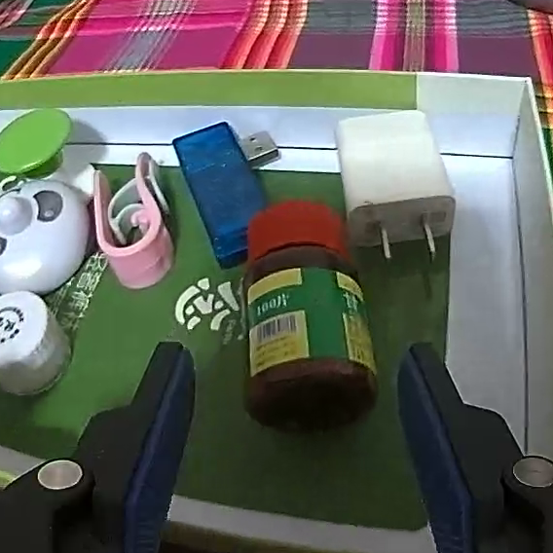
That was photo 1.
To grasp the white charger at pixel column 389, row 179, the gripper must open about 3 centimetres.
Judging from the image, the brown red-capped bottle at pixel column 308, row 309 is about 6 centimetres long.
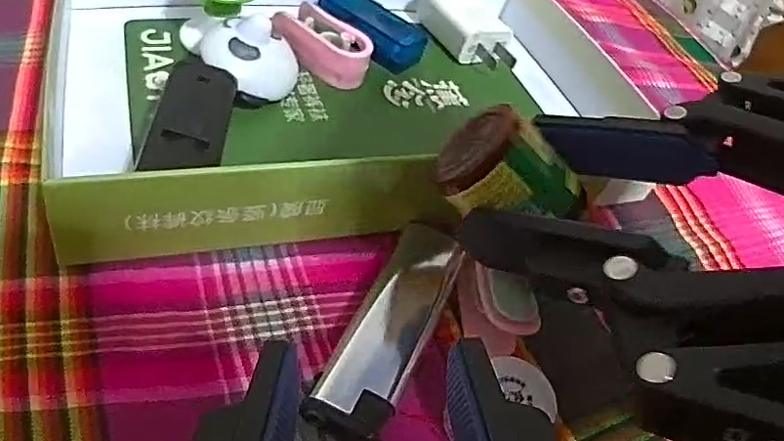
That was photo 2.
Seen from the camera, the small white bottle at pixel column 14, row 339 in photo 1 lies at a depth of 15 centimetres.
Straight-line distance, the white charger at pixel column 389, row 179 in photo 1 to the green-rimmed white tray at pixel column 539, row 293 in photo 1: 6 centimetres.
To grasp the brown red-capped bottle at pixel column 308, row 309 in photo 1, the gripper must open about 3 centimetres.
